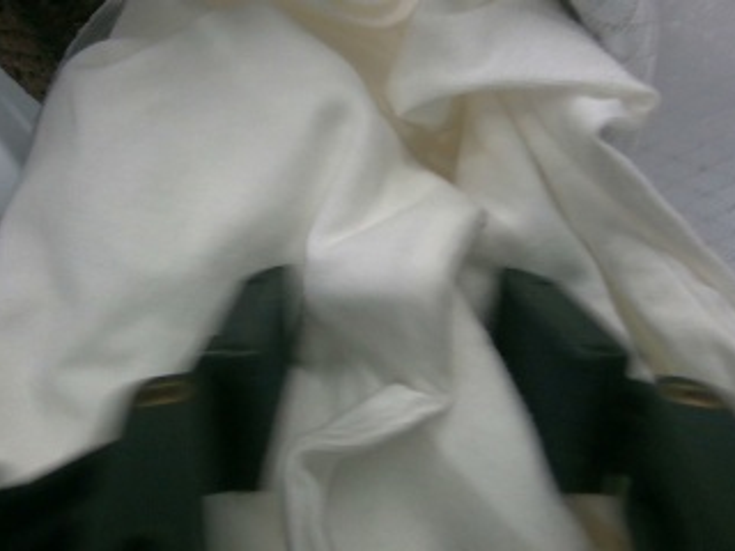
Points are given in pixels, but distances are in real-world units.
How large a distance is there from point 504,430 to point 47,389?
0.082 meters

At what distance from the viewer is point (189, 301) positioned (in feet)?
0.309

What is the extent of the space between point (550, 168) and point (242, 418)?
73mm

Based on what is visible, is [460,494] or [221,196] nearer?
[460,494]

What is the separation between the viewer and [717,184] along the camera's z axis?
0.553 feet

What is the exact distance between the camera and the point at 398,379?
85 millimetres

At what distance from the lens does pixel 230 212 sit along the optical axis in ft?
0.322

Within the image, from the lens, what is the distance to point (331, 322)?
8.9 centimetres

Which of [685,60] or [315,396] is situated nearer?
[315,396]

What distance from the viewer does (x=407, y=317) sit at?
83mm

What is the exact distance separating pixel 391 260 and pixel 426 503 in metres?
0.040

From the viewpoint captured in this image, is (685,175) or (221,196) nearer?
(221,196)

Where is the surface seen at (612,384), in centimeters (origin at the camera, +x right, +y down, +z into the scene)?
(3.2, 1.4, 6.7)

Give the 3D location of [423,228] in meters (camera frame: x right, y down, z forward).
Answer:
(0.010, -0.009, 0.093)

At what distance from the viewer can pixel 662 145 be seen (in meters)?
0.184

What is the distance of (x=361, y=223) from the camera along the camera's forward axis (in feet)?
0.317

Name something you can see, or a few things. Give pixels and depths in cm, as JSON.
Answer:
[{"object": "smooth cream cloth", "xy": [210, 207], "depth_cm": 9.9}]

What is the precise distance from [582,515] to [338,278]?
5.2 centimetres
